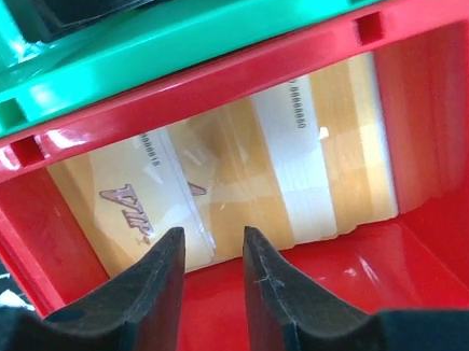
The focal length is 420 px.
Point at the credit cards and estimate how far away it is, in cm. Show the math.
Position in the image: (228, 179)
Edge pixels: (88, 239), (384, 133)
Size in the image = √((384 - 88)² + (239 - 133)²) = 314 px
Real size ≈ 14.2 cm
Depth = focal length · real size / size in the image = 420 · 14.2 / 314 = 19.0 cm
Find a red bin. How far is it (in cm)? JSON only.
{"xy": [432, 276], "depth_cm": 16.6}
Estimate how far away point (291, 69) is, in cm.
10.3
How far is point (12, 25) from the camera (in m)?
0.160
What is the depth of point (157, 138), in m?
0.175
